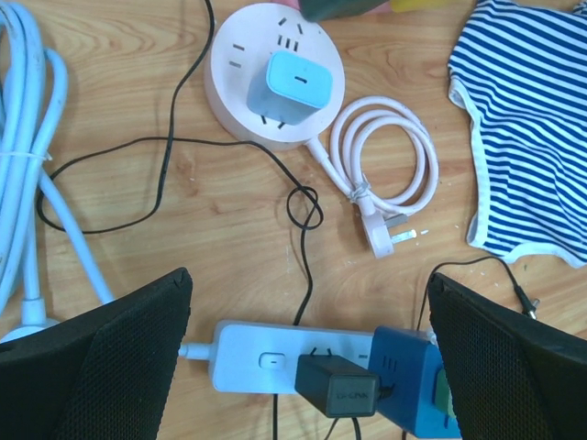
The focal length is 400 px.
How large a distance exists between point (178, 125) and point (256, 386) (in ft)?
0.614

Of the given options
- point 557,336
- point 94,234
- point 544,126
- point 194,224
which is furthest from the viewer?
point 544,126

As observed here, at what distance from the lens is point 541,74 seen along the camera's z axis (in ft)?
1.286

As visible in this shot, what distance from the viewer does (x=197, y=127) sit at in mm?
287

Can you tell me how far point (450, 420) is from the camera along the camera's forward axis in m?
0.242

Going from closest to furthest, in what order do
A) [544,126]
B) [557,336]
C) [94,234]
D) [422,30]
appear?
[557,336] → [94,234] → [422,30] → [544,126]

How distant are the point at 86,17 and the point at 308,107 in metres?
0.161

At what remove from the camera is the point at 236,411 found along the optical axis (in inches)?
11.18

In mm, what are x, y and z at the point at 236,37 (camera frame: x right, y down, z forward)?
(-39, -124, 271)

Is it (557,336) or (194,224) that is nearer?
(557,336)

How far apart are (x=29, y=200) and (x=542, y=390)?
24.8 centimetres

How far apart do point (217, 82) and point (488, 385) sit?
0.778ft

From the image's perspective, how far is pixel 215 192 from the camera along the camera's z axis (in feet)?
0.949

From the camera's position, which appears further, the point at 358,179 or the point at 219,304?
the point at 358,179

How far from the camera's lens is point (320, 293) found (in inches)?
12.33

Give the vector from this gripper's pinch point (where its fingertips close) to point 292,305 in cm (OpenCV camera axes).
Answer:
(-0.6, 4.6, 15.5)

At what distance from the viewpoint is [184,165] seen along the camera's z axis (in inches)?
11.13

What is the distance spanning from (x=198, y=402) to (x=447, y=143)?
30.5 cm

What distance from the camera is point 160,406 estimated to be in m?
0.118

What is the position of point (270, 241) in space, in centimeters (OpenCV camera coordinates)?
(-1.7, 1.6, 30.1)

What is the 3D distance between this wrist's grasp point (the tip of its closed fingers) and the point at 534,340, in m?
0.084

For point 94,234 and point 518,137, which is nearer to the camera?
point 94,234

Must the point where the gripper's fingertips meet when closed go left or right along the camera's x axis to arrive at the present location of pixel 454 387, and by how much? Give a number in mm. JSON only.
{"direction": "right", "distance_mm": 43}

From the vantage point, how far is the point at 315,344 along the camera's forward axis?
0.912 ft

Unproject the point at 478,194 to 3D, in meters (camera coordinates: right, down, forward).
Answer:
(0.174, -0.024, 0.365)

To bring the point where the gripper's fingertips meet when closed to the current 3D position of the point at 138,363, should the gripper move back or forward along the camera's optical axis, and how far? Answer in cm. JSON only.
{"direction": "back", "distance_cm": 4.5}

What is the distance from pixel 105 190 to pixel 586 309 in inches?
19.44
